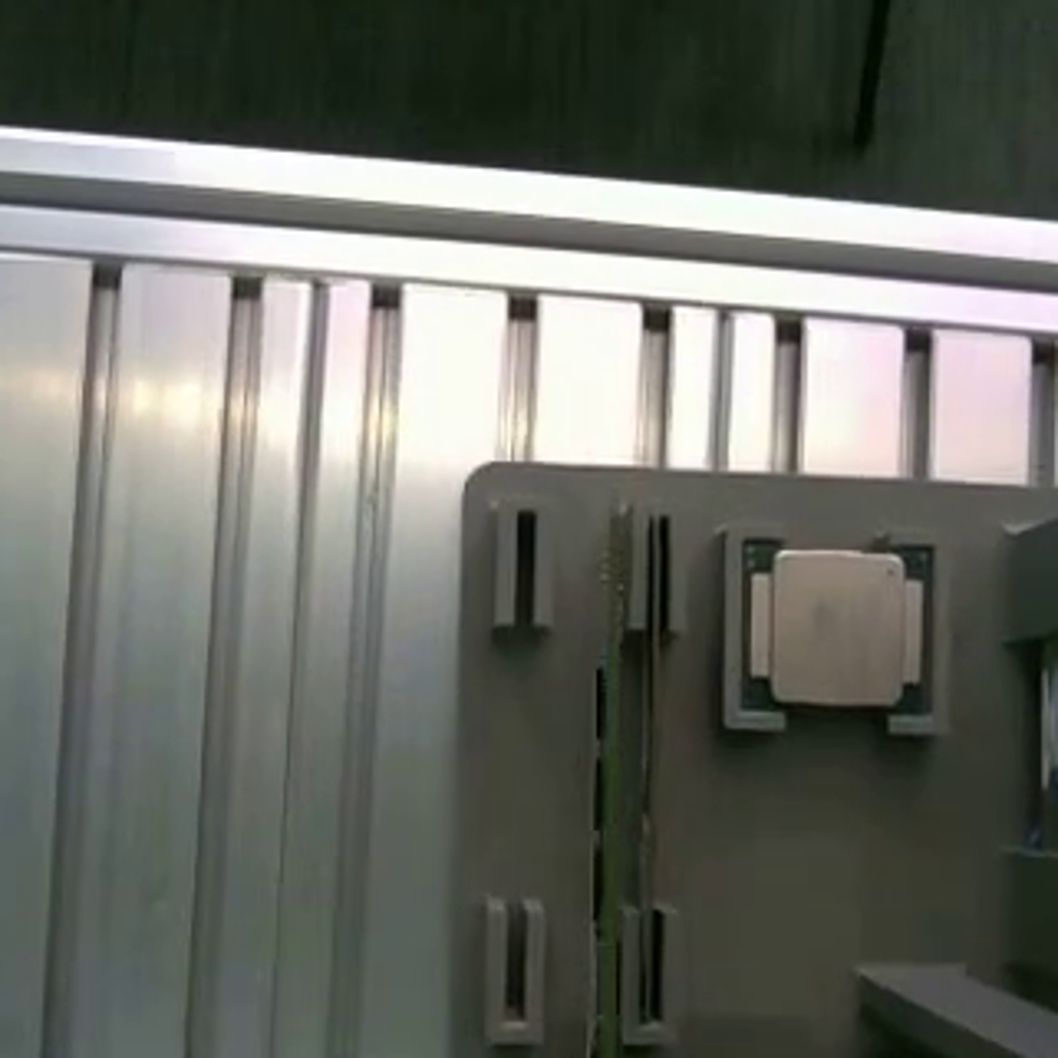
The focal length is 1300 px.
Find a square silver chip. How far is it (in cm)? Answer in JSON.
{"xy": [842, 608], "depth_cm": 36.1}
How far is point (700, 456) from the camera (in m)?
0.38
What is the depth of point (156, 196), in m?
0.37
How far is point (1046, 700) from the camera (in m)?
0.37
